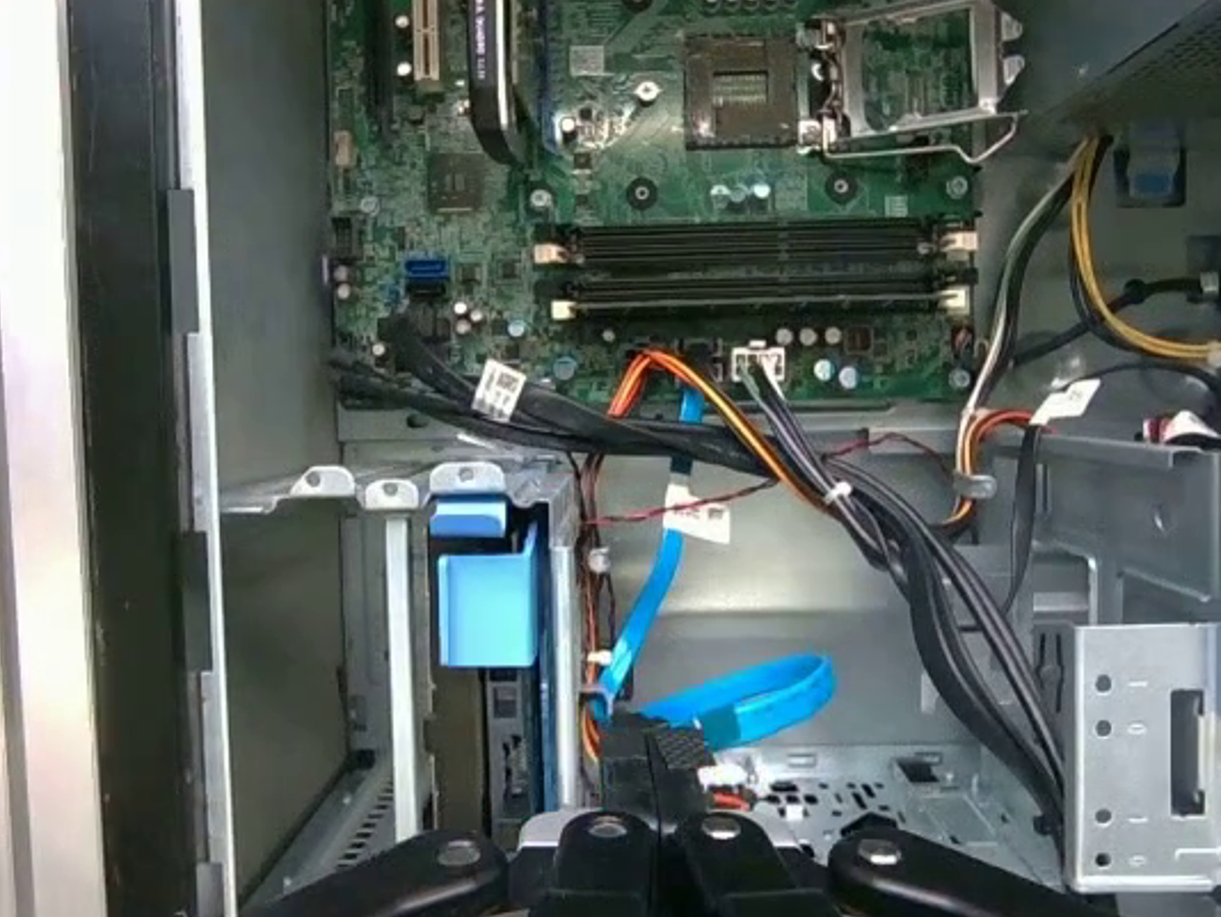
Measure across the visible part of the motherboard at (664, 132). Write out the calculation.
Physical size ≈ 23.6 cm
Edges: (332, 132), (968, 132)
Size in the image = 968 − 332 = 636 px
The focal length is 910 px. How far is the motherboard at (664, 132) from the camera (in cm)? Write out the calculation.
Distance from the camera = focal length × physical size / size in the image = 910 × 23.6 / 636 = 33.8 cm
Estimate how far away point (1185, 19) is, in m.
0.22
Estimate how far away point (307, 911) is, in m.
0.10
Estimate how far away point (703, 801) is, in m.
0.13
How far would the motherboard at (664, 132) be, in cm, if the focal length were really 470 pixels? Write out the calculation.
Distance from the camera = focal length × physical size / size in the image = 470 × 23.6 / 636 = 17.4 cm
